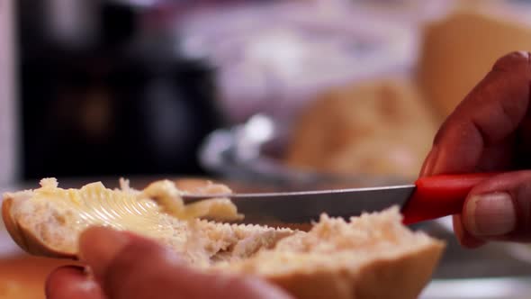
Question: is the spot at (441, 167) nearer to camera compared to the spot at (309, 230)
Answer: No.

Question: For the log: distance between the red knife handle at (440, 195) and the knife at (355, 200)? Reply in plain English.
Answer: Roughly 0.033 metres in a straight line.

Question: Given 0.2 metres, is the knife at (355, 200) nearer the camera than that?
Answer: No.

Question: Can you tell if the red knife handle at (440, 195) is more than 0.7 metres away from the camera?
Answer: No.

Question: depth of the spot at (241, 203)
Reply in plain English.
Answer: The spot at (241, 203) sits about 0.341 metres away.

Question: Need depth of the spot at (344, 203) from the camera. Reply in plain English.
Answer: Roughly 0.342 metres.

